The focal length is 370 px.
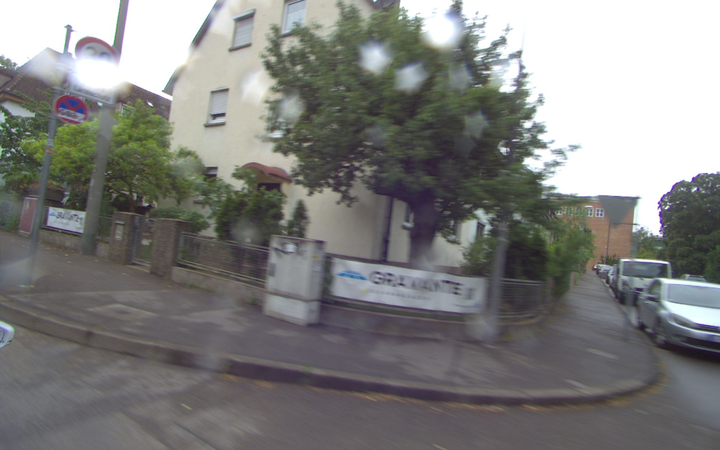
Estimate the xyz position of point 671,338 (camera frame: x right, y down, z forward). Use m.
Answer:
(6.43, 2.07, 7.68)

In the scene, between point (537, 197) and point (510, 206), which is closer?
point (510, 206)

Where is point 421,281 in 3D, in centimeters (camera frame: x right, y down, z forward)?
(89, 67, 554)

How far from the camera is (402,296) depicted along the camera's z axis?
5.52m

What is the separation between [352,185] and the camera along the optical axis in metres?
8.83

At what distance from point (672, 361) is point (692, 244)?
2610 inches

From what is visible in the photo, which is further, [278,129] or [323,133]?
[278,129]

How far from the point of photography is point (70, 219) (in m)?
10.4

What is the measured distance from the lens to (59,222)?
35.2 feet

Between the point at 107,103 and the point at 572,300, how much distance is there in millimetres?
15647

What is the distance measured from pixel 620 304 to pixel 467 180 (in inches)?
580

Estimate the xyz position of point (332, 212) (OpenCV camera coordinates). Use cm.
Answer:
(-79, -60, 1019)

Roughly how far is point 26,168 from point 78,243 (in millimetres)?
8774

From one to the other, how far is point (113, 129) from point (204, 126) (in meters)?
4.20

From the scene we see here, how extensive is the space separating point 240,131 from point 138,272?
20.5 feet

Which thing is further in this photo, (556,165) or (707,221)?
(707,221)

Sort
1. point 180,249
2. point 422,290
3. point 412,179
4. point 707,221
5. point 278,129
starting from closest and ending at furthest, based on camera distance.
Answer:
point 412,179 < point 422,290 < point 278,129 < point 180,249 < point 707,221

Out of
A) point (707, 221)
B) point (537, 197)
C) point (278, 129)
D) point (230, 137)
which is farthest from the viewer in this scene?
point (707, 221)

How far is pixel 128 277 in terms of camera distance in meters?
7.11

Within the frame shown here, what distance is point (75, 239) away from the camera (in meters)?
9.90

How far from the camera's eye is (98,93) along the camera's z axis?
5.69m

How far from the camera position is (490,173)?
685 centimetres

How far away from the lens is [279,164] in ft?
37.3
